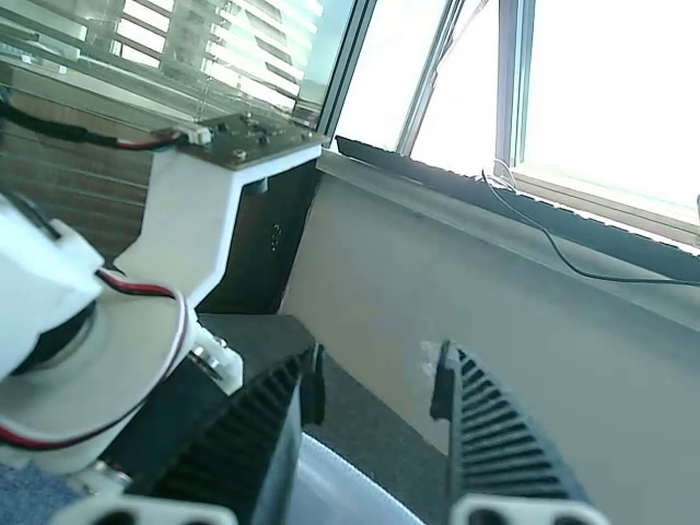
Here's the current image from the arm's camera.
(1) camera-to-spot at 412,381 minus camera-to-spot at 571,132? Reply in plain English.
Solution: Around -12.6 inches, I think.
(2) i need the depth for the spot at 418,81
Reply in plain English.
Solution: 36.1 inches.
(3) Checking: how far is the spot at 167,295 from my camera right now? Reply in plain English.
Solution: The spot at 167,295 sits about 5.4 inches away.
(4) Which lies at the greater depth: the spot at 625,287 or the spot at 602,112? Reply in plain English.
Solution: The spot at 602,112 lies farther out.
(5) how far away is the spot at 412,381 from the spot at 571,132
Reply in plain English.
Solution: approx 23.9 inches
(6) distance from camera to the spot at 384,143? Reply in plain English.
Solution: Looks like 36.1 inches.
